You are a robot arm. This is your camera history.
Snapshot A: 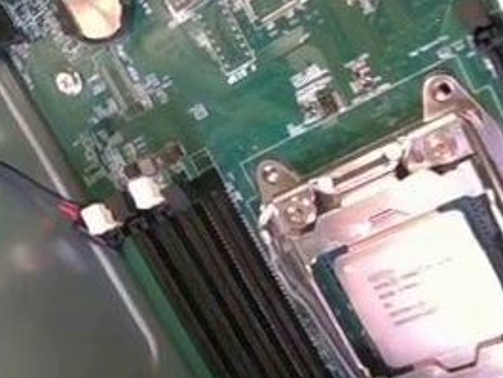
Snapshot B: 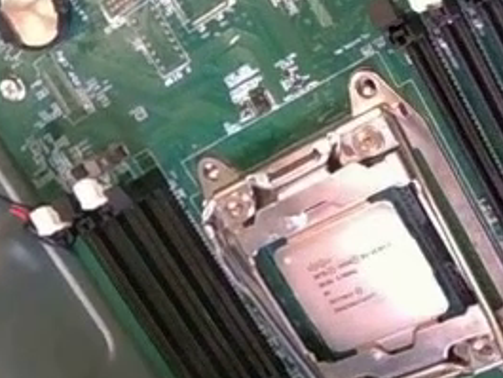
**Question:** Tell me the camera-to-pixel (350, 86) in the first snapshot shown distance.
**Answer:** 20.4 cm

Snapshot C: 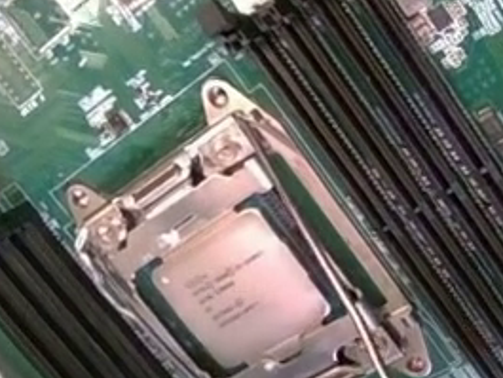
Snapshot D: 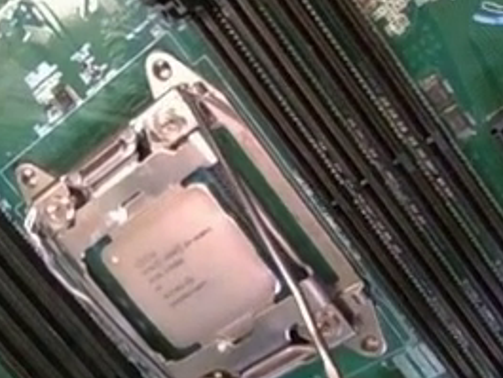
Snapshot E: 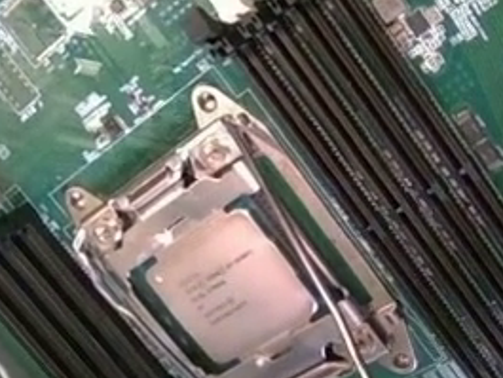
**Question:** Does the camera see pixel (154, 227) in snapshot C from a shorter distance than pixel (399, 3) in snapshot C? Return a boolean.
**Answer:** false

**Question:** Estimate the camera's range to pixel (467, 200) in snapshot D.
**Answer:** 18.6 cm

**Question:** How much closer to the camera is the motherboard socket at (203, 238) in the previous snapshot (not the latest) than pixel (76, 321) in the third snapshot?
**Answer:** 3.5 cm

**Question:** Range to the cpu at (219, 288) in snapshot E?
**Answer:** 22.6 cm

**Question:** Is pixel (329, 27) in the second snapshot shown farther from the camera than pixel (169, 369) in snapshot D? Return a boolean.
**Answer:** false

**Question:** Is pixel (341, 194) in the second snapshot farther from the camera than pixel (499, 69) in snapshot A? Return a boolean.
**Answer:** true

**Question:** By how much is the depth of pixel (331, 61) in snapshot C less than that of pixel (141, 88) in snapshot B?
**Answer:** 4.5 cm

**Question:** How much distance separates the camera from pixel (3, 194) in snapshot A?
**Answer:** 23.2 cm

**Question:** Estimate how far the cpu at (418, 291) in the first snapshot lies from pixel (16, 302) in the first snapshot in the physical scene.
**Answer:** 11.3 cm

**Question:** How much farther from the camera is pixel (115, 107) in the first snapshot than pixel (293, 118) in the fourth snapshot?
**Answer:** 4.3 cm

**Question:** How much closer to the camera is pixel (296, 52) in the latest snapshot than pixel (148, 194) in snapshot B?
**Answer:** 3.8 cm

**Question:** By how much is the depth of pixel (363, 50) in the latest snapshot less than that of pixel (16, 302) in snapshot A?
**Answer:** 2.9 cm

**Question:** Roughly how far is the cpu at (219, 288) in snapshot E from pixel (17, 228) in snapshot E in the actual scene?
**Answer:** 6.5 cm

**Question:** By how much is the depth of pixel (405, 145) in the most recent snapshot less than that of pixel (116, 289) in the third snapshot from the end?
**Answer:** 4.7 cm

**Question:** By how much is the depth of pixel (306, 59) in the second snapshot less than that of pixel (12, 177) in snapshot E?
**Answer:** 4.0 cm

